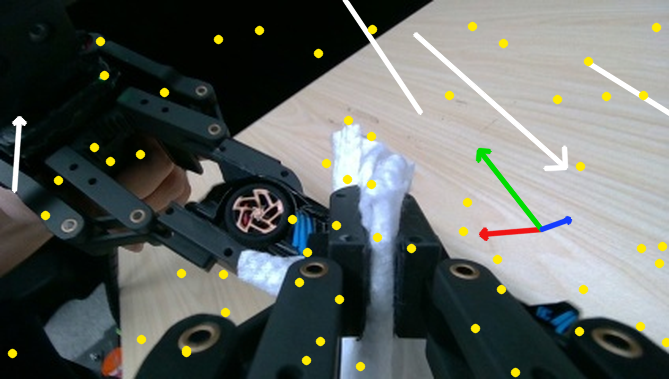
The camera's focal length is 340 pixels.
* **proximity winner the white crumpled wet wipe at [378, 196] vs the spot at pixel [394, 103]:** the white crumpled wet wipe at [378, 196]
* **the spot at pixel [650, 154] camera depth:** 0.199 meters
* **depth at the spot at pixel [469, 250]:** 0.202 meters
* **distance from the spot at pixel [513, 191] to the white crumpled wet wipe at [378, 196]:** 0.165 meters
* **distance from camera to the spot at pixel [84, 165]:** 0.129 meters
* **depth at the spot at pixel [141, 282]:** 0.306 meters
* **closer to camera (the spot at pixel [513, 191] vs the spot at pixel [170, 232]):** the spot at pixel [170, 232]
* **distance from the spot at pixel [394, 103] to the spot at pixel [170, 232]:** 0.275 meters
